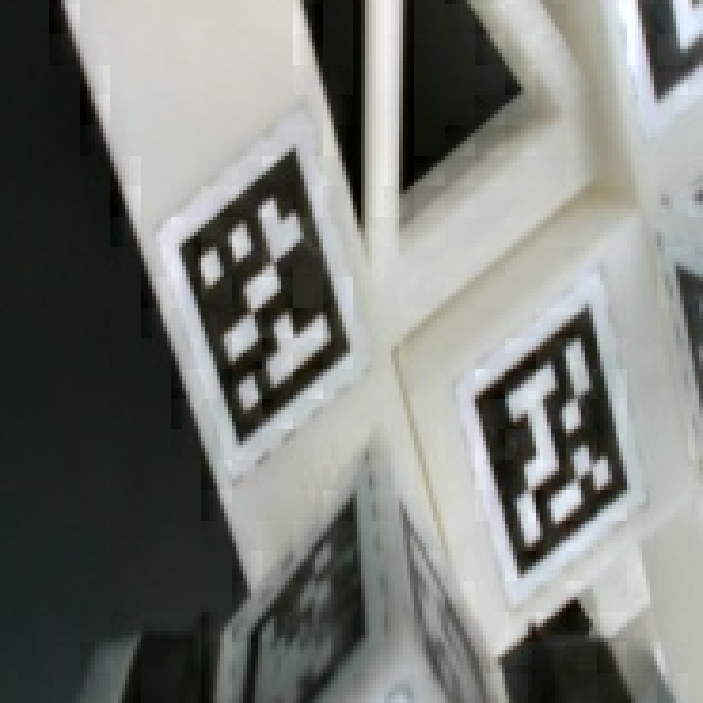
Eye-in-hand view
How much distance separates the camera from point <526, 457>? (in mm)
113 mm.
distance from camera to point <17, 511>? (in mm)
192 mm.
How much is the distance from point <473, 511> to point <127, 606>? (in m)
0.136 m.
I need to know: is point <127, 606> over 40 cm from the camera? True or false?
False.
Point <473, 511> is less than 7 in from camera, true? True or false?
True.
